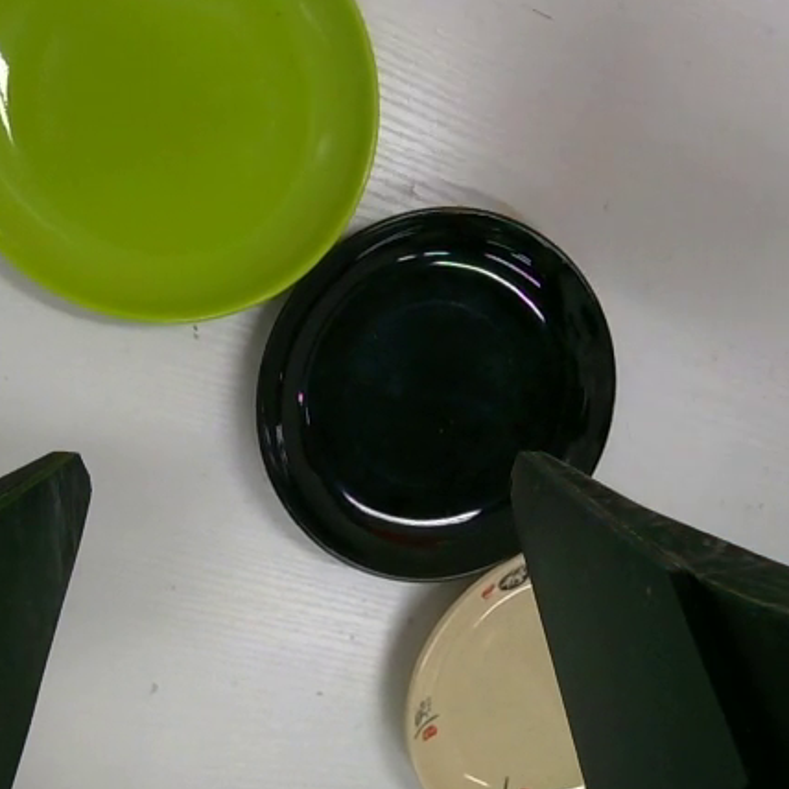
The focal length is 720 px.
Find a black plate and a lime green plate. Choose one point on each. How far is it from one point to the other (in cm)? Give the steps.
Black plate: at (443, 349), depth ~ 29.1 cm
Lime green plate: at (153, 102), depth ~ 25.0 cm
Gap across the image ~ 13.6 cm
Depth gap = 29.1 - 25.0 = 4.1 cm
Total distance = sqrt(gap across the image**2 + depth gap**2) = sqrt(13.6**2 + 4.1**2) = 14.2 cm
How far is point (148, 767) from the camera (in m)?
0.30
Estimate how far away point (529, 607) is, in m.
0.33
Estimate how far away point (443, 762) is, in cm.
32.7
